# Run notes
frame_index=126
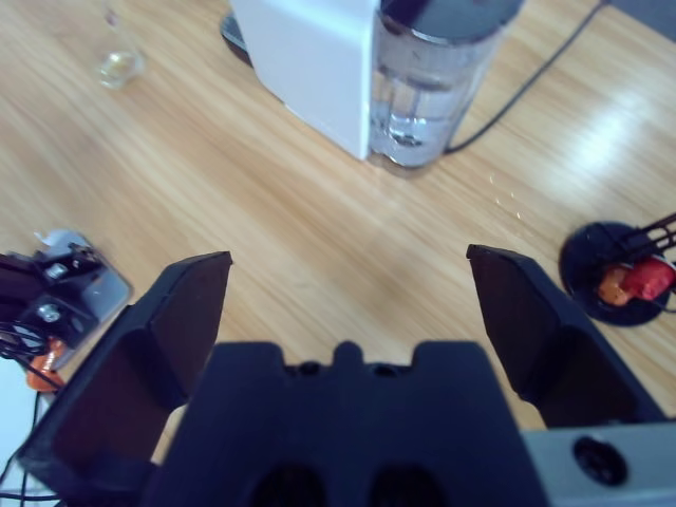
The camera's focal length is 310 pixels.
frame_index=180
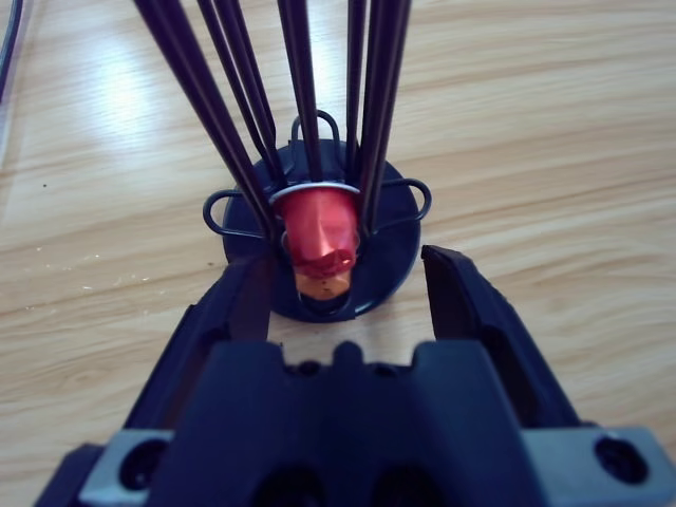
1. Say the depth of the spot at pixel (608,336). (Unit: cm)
17.0 centimetres
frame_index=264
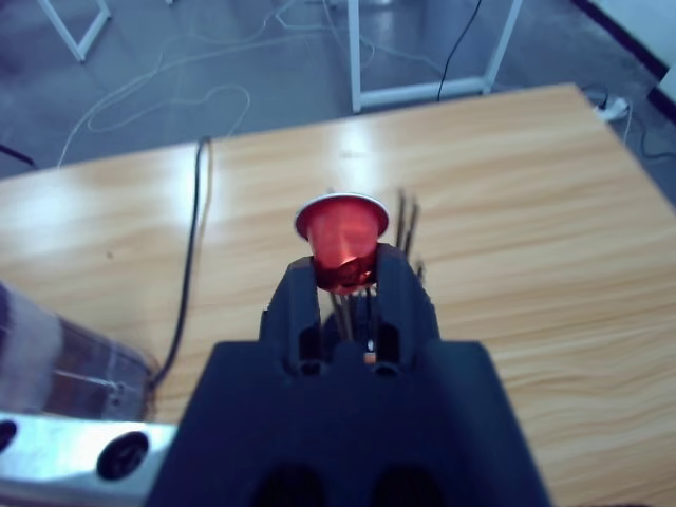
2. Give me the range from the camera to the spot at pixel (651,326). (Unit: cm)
31.0 centimetres
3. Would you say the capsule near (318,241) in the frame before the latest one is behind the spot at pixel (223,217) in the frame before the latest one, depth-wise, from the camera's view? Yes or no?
no
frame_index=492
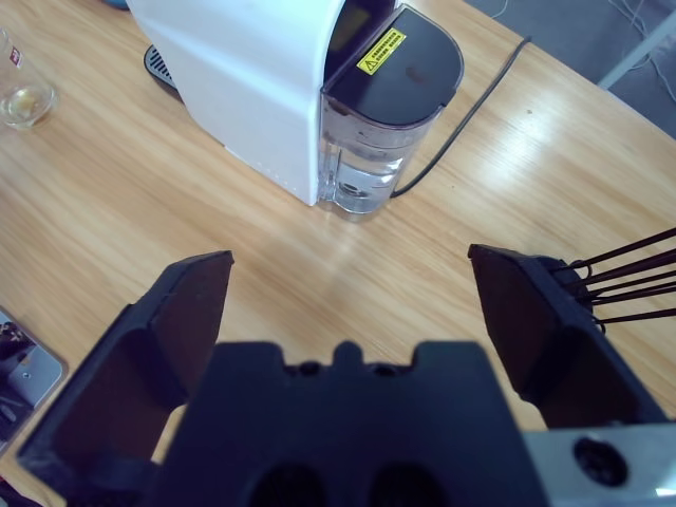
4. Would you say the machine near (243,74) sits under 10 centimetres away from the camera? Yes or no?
no
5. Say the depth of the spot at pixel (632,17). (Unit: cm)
170.7 centimetres
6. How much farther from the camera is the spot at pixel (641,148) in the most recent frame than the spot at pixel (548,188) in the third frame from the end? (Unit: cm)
24.2 centimetres
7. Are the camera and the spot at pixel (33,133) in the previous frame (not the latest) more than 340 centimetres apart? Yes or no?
no
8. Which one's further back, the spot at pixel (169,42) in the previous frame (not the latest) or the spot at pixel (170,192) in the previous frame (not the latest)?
the spot at pixel (169,42) in the previous frame (not the latest)
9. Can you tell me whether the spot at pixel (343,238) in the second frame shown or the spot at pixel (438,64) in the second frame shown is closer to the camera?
the spot at pixel (343,238) in the second frame shown
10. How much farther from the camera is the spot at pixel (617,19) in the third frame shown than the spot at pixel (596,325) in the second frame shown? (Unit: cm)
157.4 centimetres
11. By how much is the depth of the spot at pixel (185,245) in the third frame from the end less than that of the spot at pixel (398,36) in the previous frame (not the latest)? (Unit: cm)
181.2 centimetres
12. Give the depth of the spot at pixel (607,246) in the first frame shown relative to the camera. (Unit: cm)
31.3 centimetres
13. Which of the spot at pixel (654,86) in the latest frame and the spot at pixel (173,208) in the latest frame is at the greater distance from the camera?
the spot at pixel (654,86) in the latest frame
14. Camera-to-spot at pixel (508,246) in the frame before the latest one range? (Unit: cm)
36.4 centimetres
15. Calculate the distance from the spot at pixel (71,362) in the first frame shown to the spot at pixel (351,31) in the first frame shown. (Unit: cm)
39.5 centimetres
